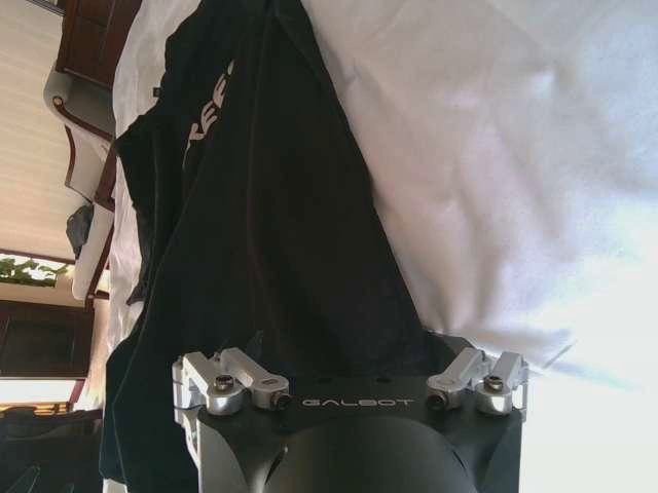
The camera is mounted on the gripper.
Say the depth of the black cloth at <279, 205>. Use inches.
12.4 inches
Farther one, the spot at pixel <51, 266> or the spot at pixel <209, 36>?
the spot at pixel <51, 266>
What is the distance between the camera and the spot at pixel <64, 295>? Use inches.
183.2 inches
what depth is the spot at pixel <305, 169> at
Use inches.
12.0 inches
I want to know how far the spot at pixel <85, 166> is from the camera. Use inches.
136.5 inches
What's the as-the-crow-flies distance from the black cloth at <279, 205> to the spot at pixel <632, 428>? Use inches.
9.7 inches
